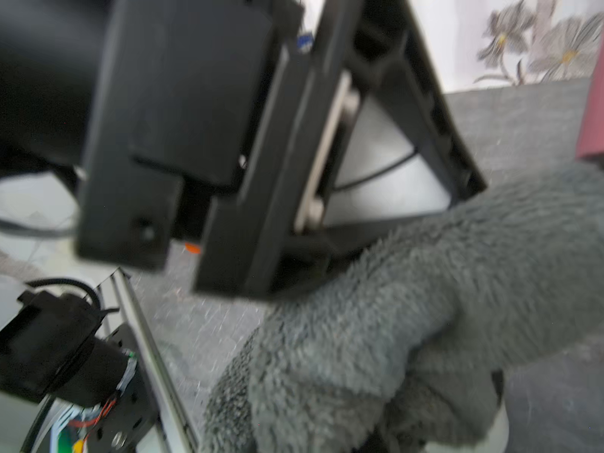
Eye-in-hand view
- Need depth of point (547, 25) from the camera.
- Looks like 16.2 inches.
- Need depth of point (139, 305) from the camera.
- Looks like 18.9 inches.
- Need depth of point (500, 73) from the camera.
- Looks like 19.3 inches.
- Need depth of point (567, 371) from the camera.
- Looks like 6.9 inches.
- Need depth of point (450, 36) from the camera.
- Looks like 20.5 inches.
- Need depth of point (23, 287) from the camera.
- Looks like 10.7 inches.
